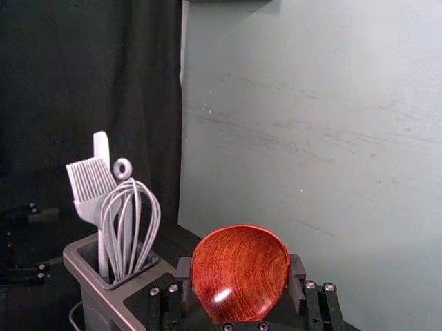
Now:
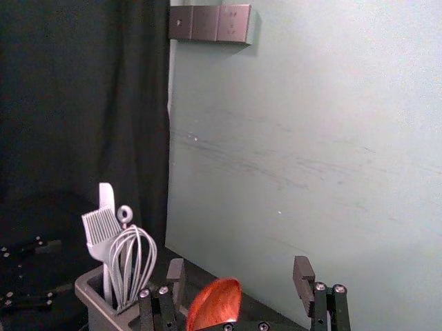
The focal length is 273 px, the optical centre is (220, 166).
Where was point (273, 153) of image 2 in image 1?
[296, 124]
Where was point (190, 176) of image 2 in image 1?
[204, 153]
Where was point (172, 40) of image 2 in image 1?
[184, 1]
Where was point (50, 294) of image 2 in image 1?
[41, 267]
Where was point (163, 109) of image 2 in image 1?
[175, 79]
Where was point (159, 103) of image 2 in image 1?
[171, 72]
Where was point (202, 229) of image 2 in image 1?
[216, 210]
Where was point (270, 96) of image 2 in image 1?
[293, 59]
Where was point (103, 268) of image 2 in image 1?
[97, 236]
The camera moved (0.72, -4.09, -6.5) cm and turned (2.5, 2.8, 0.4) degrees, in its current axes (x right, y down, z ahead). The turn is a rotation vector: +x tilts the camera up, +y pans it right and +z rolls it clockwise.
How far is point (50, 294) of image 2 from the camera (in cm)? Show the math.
Match in image 1: (41, 267)
Lens distortion: small
With the camera's turn undone = (41, 267) rotated by (-2.5, -2.8, -0.4) degrees = (19, 286)
Shift in x = 19 − 50 = -31 px
Pixels from centre = 19 − 220 = -201 px
Depth = (focal length × move right − pixels from centre × move ahead) ÷ shift = (273 × 0.72 − (-201) × (-6.5)) ÷ (-31) = (196.56 − 1306.5) ÷ (-31) = -1109.94 ÷ (-31) = 35.8 cm
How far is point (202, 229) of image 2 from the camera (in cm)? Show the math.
Match in image 1: (216, 210)
Lens distortion: small
With the camera's turn undone = (216, 210) rotated by (-2.5, -2.8, -0.4) degrees = (203, 222)
Shift in y = 222 − 229 = -7 px, too small to triangulate
Depth by eye ≈ 96.6 cm
